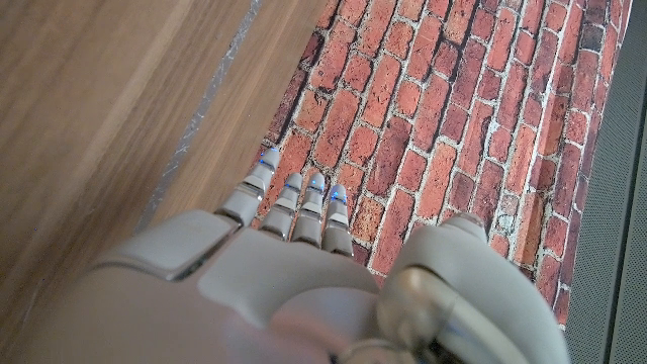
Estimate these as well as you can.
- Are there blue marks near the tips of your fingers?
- Yes, there are small blue marks near my fingertips.
- How far is the worktop @ (101, 111) from me, looking through this camera? Roughly is fine.
- The worktop @ (101, 111) sits about 13 cm away.
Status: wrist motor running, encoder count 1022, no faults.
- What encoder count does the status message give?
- The encoder count given is 1022.
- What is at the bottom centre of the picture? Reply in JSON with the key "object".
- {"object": "robot hand"}
- What's the camera depth reading for the spot at (427, 58)? Roughly is fine.
- That's 59 cm.
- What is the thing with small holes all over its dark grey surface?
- It looks like a perforated dark grey panel.
